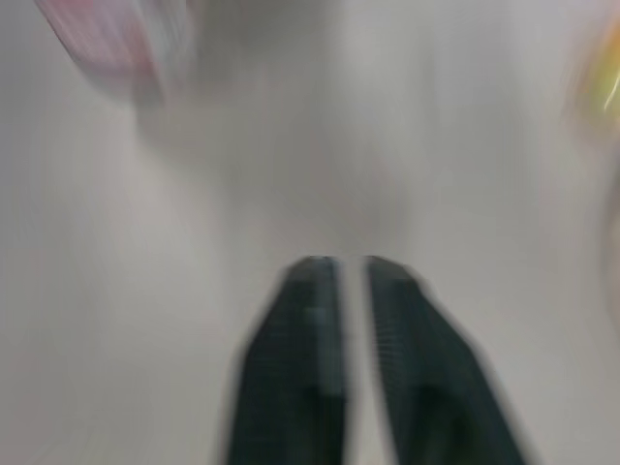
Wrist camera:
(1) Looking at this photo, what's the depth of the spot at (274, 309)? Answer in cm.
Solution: 7.0 centimeters
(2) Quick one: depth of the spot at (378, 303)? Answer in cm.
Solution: 7.5 centimeters
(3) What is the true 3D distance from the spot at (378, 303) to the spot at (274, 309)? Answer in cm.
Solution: 2.1 centimeters
